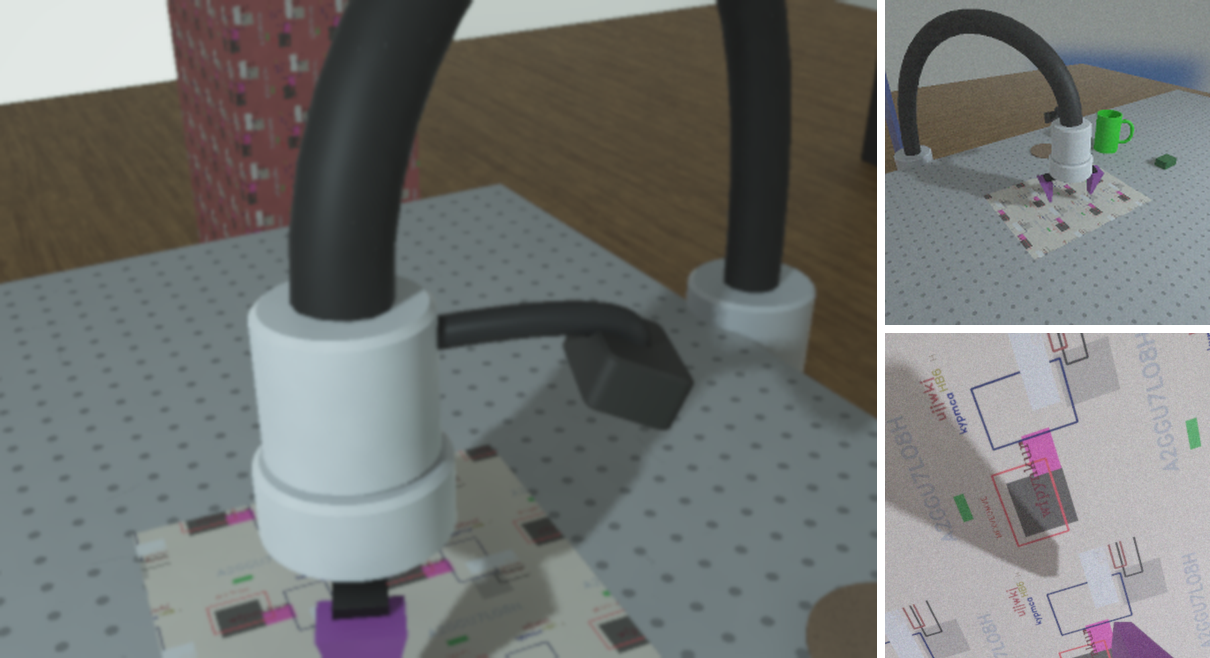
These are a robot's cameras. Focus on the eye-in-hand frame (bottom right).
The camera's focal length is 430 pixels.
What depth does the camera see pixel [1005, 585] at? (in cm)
16.4 cm
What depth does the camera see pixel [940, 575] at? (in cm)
16.0 cm
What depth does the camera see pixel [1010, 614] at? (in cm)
17.0 cm
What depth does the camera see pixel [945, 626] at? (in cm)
16.9 cm
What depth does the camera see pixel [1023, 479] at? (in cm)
14.9 cm
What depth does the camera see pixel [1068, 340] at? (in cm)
13.3 cm
